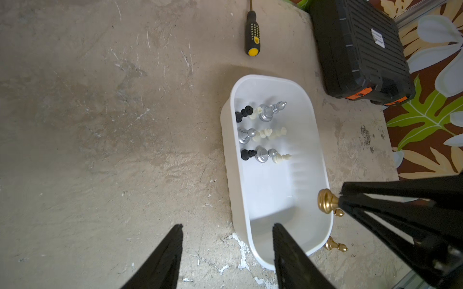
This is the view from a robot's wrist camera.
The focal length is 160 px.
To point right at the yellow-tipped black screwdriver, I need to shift 4 cm right and 12 cm up.
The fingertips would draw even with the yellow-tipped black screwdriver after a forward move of 30 cm.
